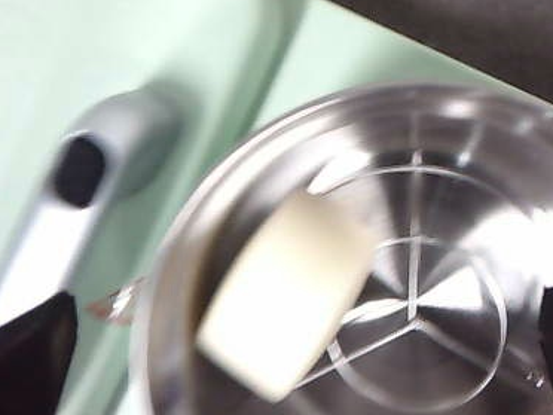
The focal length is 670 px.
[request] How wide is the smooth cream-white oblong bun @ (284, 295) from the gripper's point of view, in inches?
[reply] 1.4
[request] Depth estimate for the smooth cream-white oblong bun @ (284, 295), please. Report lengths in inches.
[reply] 7.5
